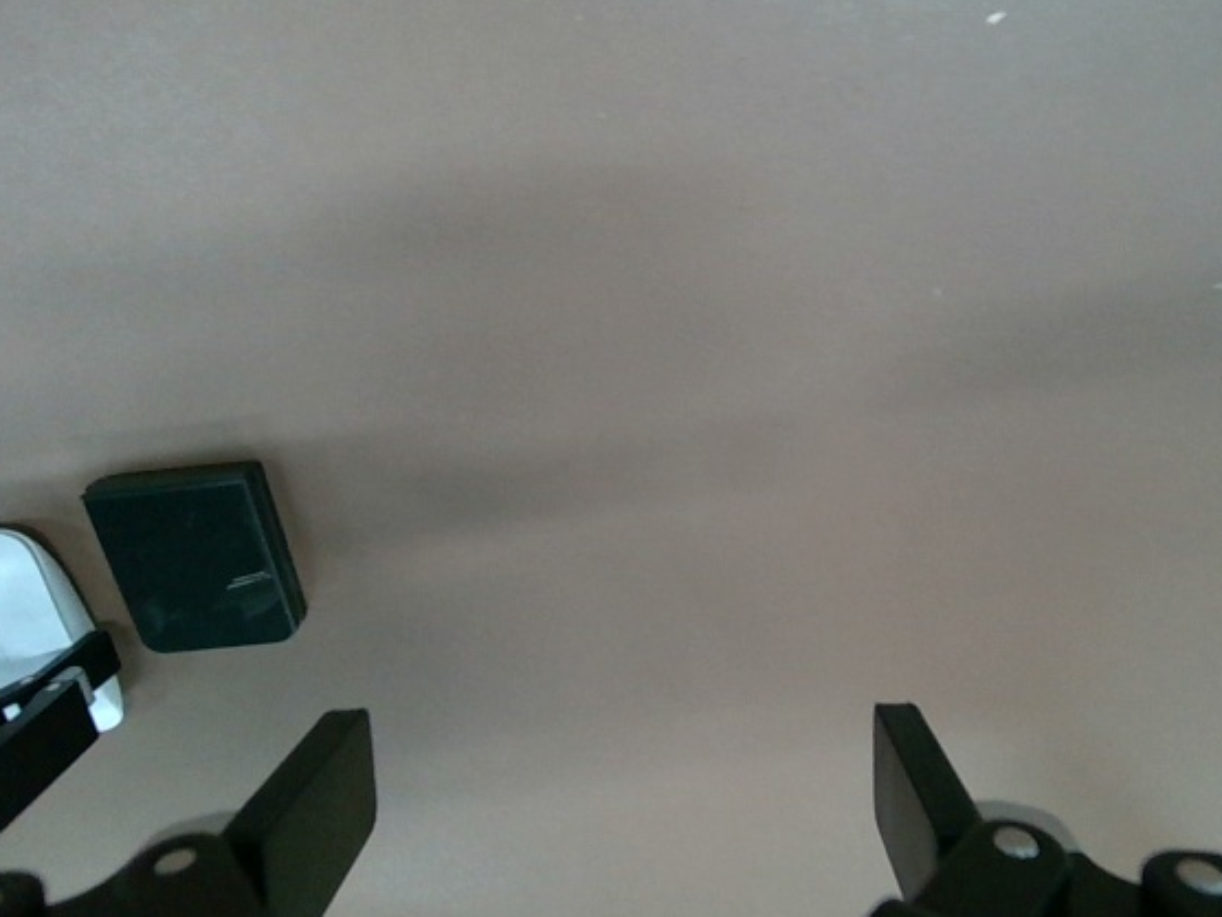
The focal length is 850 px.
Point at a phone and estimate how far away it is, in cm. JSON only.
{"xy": [192, 555], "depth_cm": 36.0}
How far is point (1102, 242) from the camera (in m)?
0.323
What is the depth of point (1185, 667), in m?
0.396
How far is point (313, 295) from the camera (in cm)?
33.4
